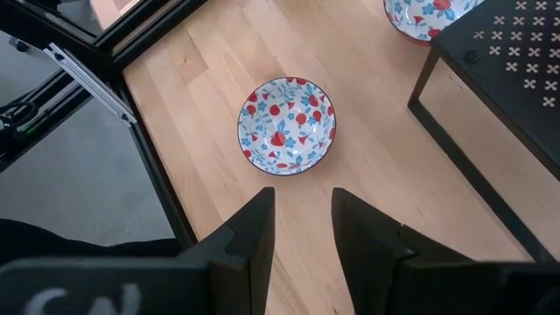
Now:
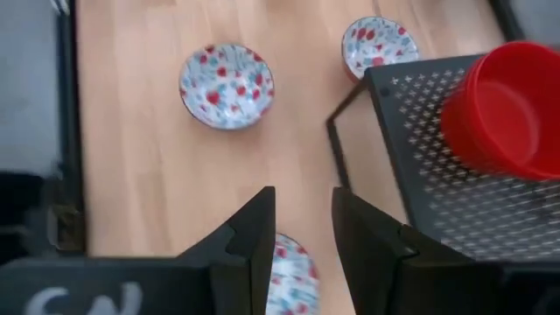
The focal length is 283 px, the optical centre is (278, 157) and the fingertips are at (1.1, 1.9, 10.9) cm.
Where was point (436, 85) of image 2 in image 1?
[553, 3]
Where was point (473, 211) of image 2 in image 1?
out of view
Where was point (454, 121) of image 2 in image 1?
out of view
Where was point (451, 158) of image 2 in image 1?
out of view
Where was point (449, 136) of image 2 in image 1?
out of view
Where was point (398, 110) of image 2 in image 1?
[505, 70]
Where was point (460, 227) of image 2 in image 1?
out of view
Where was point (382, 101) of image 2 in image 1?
[474, 70]
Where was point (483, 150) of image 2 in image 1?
out of view
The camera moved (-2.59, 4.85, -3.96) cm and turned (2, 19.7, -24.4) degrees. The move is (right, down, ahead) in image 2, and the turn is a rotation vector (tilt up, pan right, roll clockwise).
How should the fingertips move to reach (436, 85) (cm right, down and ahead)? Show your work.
Same point in image 1: (553, 3)
Lens distortion: small
Corrected for the turn = (553, 3) rotated by (-2, -19.7, 24.4) degrees = (432, 128)
Disparity in y = 128 - 85 = 43 px
Pixels from centre = 128 - 157 = -29 px
Depth = (focal length · move down - pixels from centre · move ahead) / disparity = (283 · 4.85 - (-29) · (-3.96)) / 43 = (1372.55 - 114.84) / 43 = 1257.71 / 43 = 29.2 cm
Right of the camera = (x - centre x) · depth / focal length = (436 - 278) · 29.2 / 283 = 16.3 cm
Down from the camera = (y - centre y) · depth / focal length = (85 - 157) · 29.2 / 283 = -7.4 cm
Offset = (right, down, depth) - fingertips = (16.3, -7.4, 29.2) - (1.1, 1.9, 10.9) = (15.2, -9.3, 18.3) cm
Is that point where the fingertips would close? no
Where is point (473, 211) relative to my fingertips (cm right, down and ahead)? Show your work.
Same point in image 1: out of view, so can't triangulate
Estimated depth ≈ 26.4 cm
Right of the camera ≈ 18.5 cm
Down from the camera ≈ 5.1 cm
Offset = (right, down, depth) - fingertips = (18.5, 5.1, 26.4) - (1.1, 1.9, 10.9) = (17.4, 3.2, 15.5) cm
Is that point where the fingertips would close? no
